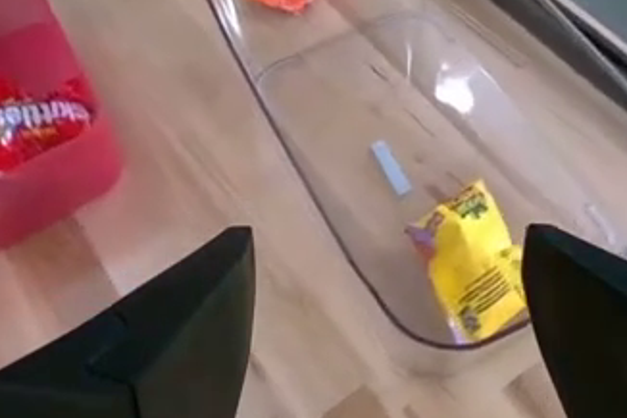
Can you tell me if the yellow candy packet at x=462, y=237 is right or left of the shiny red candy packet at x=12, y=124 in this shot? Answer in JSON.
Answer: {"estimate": "right"}
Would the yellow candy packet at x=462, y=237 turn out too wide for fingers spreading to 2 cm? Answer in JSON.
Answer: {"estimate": true}
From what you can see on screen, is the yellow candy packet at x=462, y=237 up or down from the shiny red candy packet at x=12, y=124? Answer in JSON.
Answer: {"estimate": "down"}
